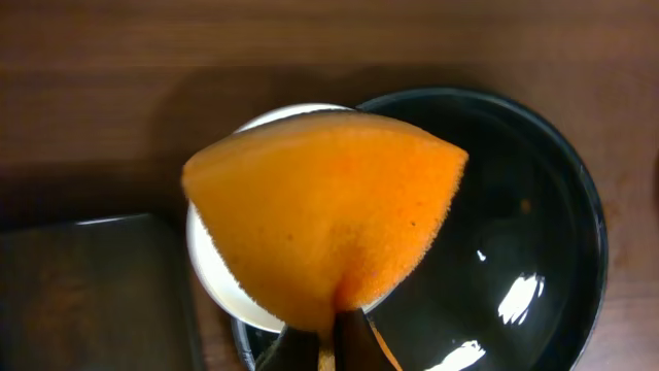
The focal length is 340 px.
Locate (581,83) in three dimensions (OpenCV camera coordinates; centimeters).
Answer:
(24.8, -10.1, 32.7)

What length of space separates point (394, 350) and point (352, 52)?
0.923 ft

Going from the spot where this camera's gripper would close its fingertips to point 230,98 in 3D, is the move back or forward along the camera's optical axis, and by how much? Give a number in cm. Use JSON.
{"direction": "forward", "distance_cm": 17.8}

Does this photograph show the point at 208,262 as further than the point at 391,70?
No

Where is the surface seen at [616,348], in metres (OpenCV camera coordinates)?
(0.323, 0.183, 0.374)

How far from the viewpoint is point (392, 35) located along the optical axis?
29.0 cm

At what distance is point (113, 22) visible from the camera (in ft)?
0.830

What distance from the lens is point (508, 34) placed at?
308 mm

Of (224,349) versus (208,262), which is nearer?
(208,262)

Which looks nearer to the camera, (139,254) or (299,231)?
(299,231)

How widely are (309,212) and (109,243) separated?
0.268m

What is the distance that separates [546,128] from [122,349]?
423 mm

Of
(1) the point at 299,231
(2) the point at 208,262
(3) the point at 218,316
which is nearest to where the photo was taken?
(1) the point at 299,231

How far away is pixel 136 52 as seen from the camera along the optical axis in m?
0.258

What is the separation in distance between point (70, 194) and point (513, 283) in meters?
0.410

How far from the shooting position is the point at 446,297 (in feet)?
1.073

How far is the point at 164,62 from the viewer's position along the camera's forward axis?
0.262 meters

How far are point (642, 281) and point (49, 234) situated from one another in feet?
1.912

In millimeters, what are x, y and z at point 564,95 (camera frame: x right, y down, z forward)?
(230, -89, 325)

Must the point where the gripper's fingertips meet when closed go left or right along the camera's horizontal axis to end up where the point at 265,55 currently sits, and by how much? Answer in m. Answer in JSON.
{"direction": "left", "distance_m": 0.053}

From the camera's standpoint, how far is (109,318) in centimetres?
27.7

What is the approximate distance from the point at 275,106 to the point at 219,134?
51mm

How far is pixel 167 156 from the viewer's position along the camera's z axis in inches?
10.65

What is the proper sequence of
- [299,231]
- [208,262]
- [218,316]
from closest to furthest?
[299,231] < [208,262] < [218,316]

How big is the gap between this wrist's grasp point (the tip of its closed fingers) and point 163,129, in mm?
232

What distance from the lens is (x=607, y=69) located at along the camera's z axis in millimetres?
330

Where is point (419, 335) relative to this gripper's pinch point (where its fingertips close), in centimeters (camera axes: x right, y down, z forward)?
(8.8, 11.3, 23.2)
